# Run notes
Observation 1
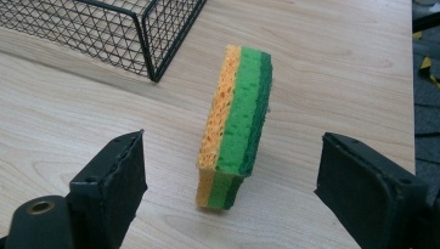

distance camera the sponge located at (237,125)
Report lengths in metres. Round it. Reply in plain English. I'd estimate 0.12m.
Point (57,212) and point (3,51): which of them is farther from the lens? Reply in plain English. That's point (3,51).
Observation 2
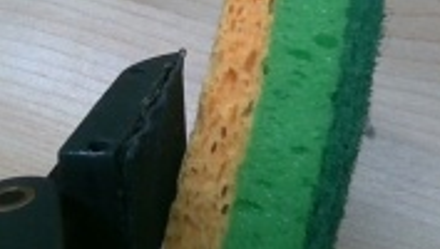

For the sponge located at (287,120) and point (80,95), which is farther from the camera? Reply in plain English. It's point (80,95).
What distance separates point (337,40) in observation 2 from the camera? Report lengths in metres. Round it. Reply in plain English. Close to 0.08m.
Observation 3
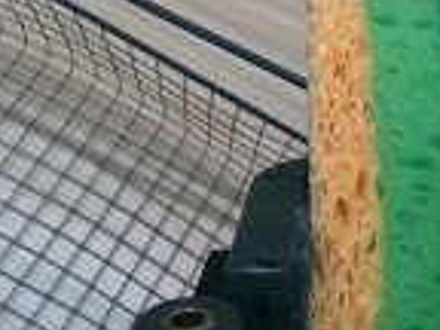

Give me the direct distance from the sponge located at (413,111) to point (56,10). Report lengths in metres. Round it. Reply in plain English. That's roughly 0.32m.
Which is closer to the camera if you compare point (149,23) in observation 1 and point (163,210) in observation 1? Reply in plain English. Point (163,210) in observation 1 is nearer the lens.
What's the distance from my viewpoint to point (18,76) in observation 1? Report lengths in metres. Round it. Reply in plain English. Point (18,76) in observation 1 sits about 0.25m away.
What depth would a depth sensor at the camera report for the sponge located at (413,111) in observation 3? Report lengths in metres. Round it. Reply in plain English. It's about 0.08m away.
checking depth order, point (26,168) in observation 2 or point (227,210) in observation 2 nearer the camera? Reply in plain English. Point (227,210) in observation 2, I think.
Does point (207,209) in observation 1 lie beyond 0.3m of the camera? Nope
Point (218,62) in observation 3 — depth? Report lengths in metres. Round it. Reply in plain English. 0.37m from the camera.
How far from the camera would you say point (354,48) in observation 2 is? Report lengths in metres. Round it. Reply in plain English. About 0.08m.
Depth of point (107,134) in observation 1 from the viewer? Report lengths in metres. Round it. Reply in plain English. About 0.22m from the camera.
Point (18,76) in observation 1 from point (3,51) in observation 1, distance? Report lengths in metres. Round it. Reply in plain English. Estimated: 0.04m.
